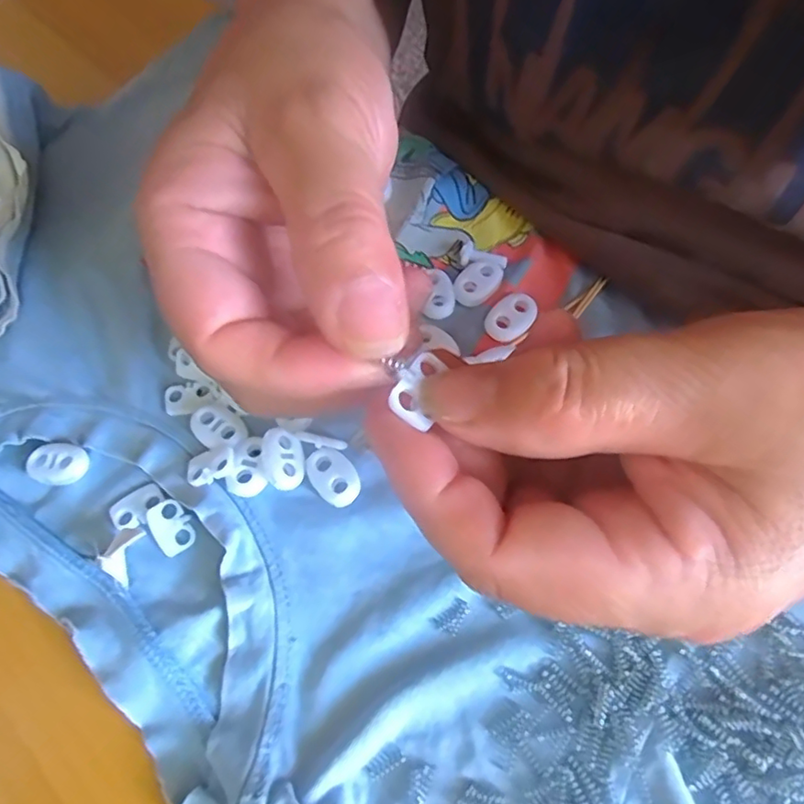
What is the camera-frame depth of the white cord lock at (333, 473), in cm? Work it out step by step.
Edge pixels: (312, 452), (353, 500)
Actual size across the line of sight: about 2.2 cm
Size in pixels = sqrt((353 - 312)^2 + (500 - 452)^2) = 63 px
Focal length: about 590 px
Distance from the camera = focal length * actual size / size in pixels = 590 * 2.2 / 63 = 20.6 cm
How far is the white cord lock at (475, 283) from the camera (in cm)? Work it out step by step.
Edge pixels: (458, 302), (496, 263)
Actual size across the line of sight: about 2.2 cm
Size in pixels = sqrt((496 - 458)^2 + (302 - 263)^2) = 54 px
Distance from the camera = focal length * actual size / size in pixels = 590 * 2.2 / 54 = 24.0 cm
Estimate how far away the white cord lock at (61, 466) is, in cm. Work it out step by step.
Edge pixels: (25, 464), (90, 464)
Actual size across the line of sight: about 2.3 cm
Size in pixels = 90 - 25 = 65 px
Distance from the camera = focal length * actual size / size in pixels = 590 * 2.3 / 65 = 20.9 cm
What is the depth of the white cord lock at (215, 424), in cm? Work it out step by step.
Edge pixels: (190, 428), (246, 428)
Actual size across the line of sight: about 2.0 cm
Size in pixels = 246 - 190 = 56 px
Distance from the camera = focal length * actual size / size in pixels = 590 * 2.0 / 56 = 21.1 cm
